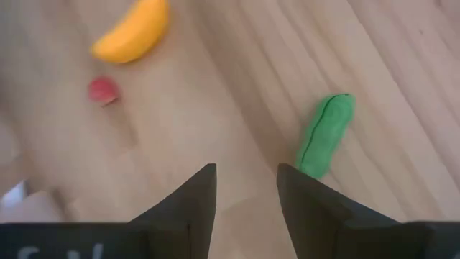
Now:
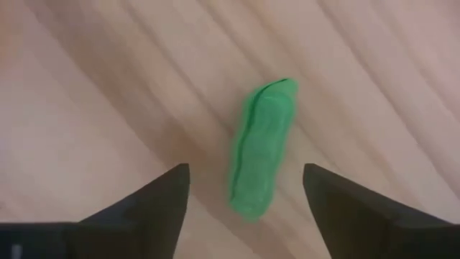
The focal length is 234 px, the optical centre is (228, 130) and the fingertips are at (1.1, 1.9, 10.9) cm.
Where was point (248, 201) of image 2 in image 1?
[312, 167]
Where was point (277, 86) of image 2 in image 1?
[343, 97]
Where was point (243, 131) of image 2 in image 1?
[316, 122]
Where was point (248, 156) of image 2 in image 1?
[316, 138]
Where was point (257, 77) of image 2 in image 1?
[327, 91]
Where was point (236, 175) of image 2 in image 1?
[305, 149]
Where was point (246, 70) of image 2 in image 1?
[321, 84]
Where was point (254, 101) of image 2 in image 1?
[327, 104]
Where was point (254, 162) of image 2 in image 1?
[319, 143]
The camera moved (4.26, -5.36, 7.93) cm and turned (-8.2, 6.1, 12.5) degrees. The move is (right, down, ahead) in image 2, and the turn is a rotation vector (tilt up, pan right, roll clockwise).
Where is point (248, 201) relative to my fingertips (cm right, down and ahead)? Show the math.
Match in image 1: (312, 167)
Lens distortion: small
Without the rotation = (312, 167) rotated by (8.2, -6.1, -12.5) degrees = (287, 117)
Shift in y = 117 - 201 = -84 px
Pixels from centre = 117 - 130 = -13 px
Depth = (focal length * move down - pixels from centre * move ahead) / shift = (234 * (-5.36) - (-13) * 7.93) / (-84) = (-1254.24 - (-103.09)) / (-84) = -1151.15 / (-84) = 13.7 cm
Right of the camera = (x - centre x) * depth / focal length = (248 - 228) * 13.7 / 234 = 1.2 cm
Down from the camera = (y - centre y) * depth / focal length = (201 - 130) * 13.7 / 234 = 4.2 cm
Offset = (right, down, depth) - fingertips = (1.2, 4.2, 13.7) - (1.1, 1.9, 10.9) = (0.1, 2.3, 2.8) cm
Between the fingers? no
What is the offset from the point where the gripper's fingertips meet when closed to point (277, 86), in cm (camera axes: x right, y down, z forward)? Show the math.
Match in image 1: (343, 97)
Lens distortion: small
Without the rotation = (343, 97) rotated by (8.2, -6.1, -12.5) degrees = (304, 43)
Shift in y = 43 - 86 = -43 px
Pixels from centre = 43 - 130 = -87 px
Depth = (focal length * move down - pixels from centre * move ahead) / shift = (234 * (-5.36) - (-87) * 7.93) / (-43) = (-1254.24 - (-689.91)) / (-43) = -564.33 / (-43) = 13.1 cm
Right of the camera = (x - centre x) * depth / focal length = (277 - 228) * 13.1 / 234 = 2.7 cm
Down from the camera = (y - centre y) * depth / focal length = (86 - 130) * 13.1 / 234 = -2.5 cm
Offset = (right, down, depth) - fingertips = (2.7, -2.5, 13.1) - (1.1, 1.9, 10.9) = (1.6, -4.4, 2.2) cm
Between the fingers? no
